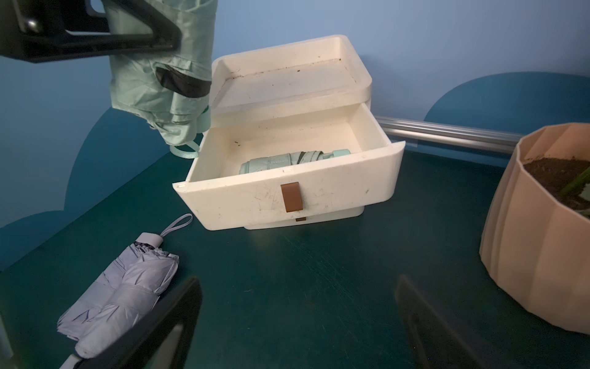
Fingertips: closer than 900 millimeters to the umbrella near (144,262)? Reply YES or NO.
YES.

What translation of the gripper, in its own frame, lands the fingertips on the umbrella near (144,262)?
276 millimeters left, then 210 millimeters down, then 208 millimeters forward.

